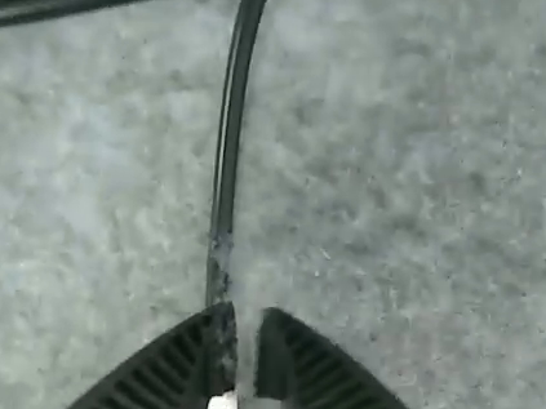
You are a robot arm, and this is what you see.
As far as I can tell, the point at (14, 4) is 13.7 centimeters from the camera.
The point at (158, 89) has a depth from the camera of 14.1 centimeters.
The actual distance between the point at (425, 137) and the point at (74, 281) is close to 9.5 centimeters.
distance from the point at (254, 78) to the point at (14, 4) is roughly 5.8 centimeters
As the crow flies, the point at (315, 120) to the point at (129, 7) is 5.1 centimeters.
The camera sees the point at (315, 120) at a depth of 14.2 centimeters.
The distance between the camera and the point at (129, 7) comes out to 13.8 centimeters.
